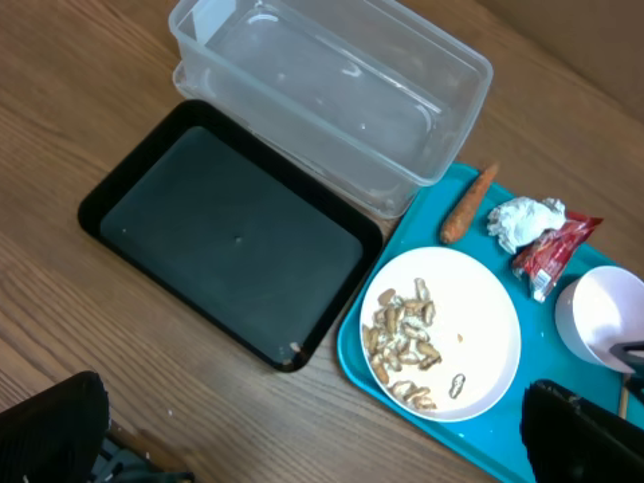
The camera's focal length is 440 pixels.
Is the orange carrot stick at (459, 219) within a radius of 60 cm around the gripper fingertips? Yes
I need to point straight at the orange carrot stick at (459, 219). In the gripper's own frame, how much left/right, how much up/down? Right 16.7 cm; down 12.6 cm
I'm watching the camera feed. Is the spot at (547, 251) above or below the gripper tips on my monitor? Above
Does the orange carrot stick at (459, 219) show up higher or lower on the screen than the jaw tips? Higher
